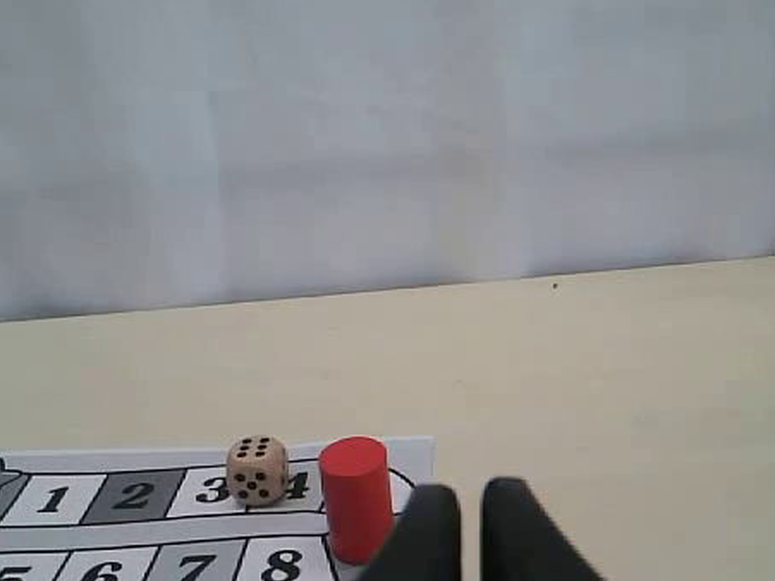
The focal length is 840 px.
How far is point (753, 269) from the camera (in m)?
0.72
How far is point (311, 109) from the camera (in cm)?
65.1
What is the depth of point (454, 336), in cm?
64.2
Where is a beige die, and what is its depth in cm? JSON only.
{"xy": [256, 461], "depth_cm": 46.1}
